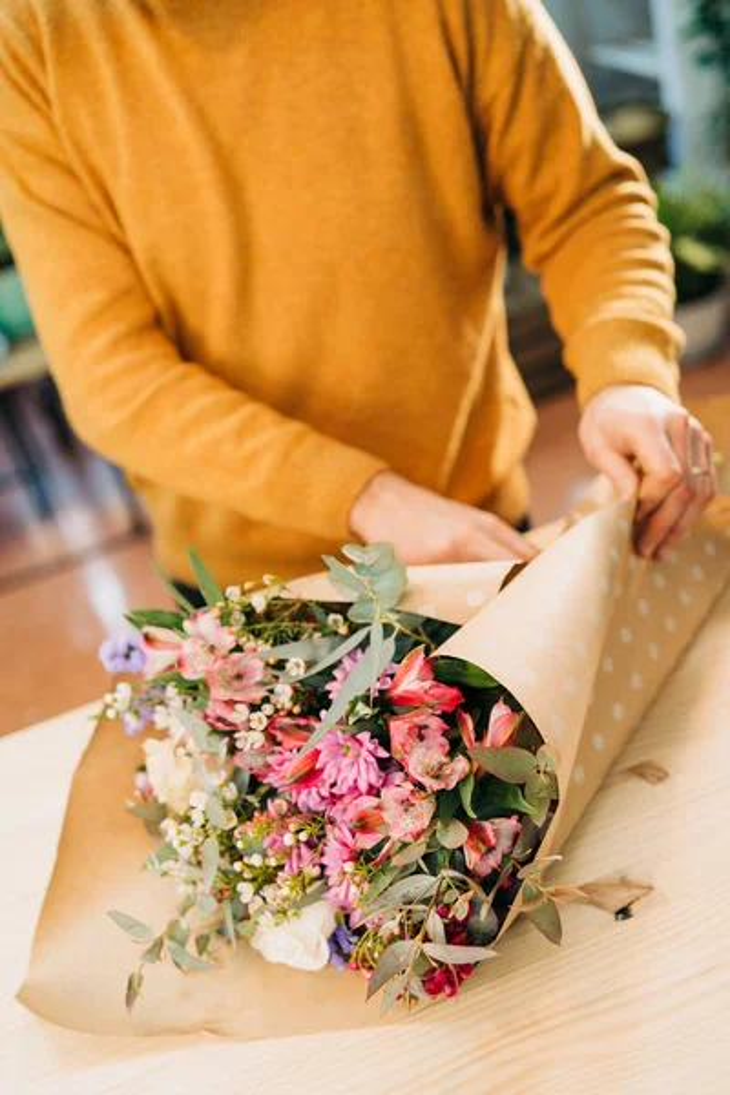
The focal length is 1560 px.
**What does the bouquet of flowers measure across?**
~35 cm

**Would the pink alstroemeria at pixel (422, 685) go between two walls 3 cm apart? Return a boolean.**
false

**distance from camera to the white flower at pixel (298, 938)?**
~109 cm

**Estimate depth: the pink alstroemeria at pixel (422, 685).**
~106 cm

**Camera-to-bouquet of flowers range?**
~107 cm

